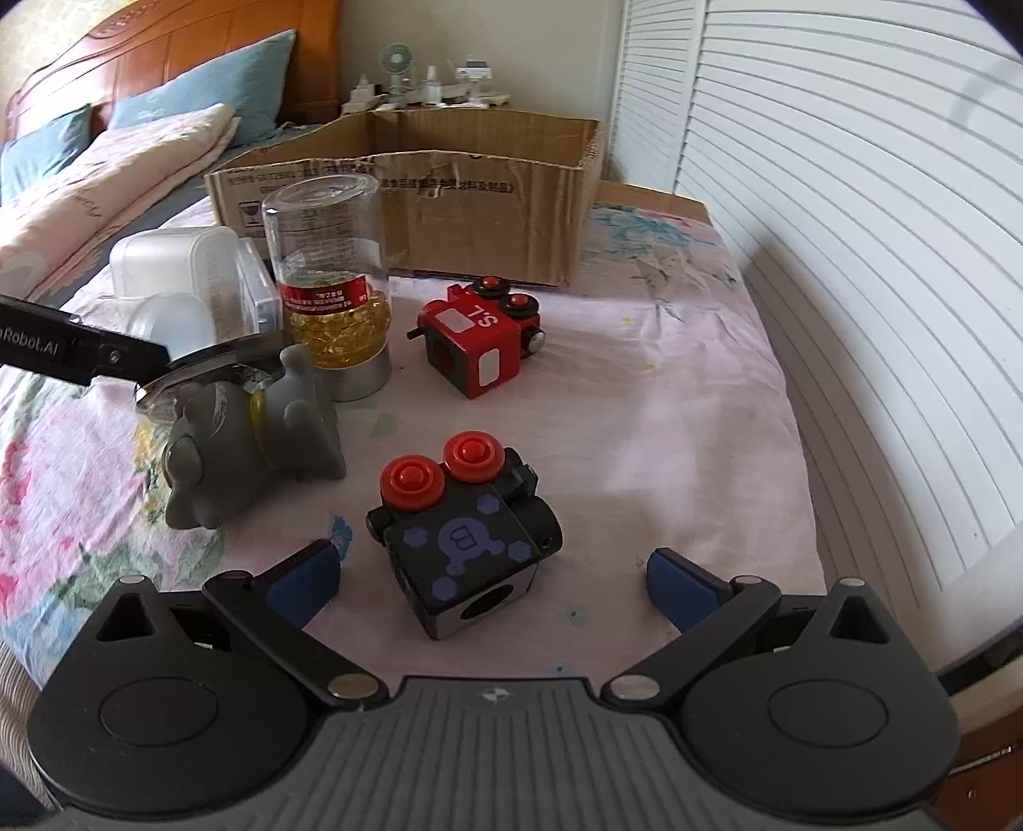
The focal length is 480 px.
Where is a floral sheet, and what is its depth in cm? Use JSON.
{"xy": [651, 419], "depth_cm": 20.0}
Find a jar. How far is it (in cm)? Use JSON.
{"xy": [325, 226], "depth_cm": 14.9}
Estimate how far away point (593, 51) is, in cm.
111.0
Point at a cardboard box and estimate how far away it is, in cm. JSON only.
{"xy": [484, 192], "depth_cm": 23.2}
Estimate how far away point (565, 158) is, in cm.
41.6
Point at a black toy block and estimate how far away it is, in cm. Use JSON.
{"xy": [467, 529], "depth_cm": 13.1}
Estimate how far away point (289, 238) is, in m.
0.15
